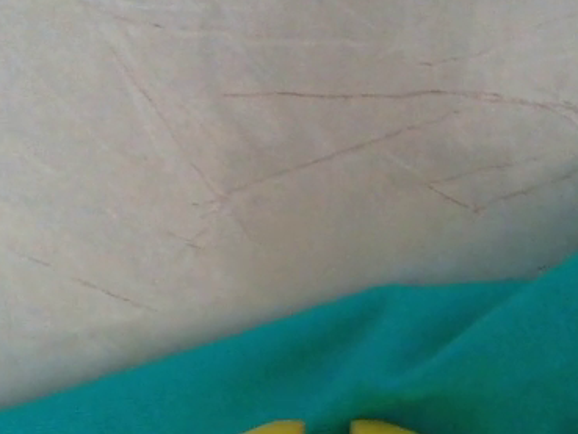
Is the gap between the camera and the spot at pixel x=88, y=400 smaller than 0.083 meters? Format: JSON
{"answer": false}
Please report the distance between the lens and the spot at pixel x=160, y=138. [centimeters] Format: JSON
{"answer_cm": 9.8}
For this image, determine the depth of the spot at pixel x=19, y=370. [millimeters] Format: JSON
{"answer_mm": 115}
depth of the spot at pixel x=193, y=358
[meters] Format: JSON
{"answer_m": 0.104}
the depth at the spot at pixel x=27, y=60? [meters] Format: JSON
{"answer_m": 0.097}
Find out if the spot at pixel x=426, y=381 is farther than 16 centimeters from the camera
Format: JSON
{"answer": false}
